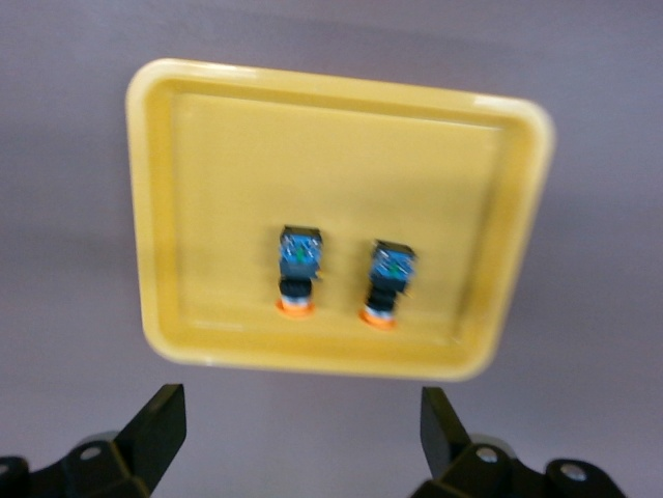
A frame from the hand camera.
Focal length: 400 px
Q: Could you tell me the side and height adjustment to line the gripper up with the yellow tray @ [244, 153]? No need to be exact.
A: The move is 6 cm left and 12 cm up.
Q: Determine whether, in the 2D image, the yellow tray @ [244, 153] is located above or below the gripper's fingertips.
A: The yellow tray @ [244, 153] appears above the gripper's fingertips in the 2D image.
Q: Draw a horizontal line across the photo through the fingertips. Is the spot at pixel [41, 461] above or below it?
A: The spot at pixel [41, 461] appears below the fingertips in the photo.
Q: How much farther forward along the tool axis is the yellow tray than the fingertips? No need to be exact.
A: Around 20 cm to go.
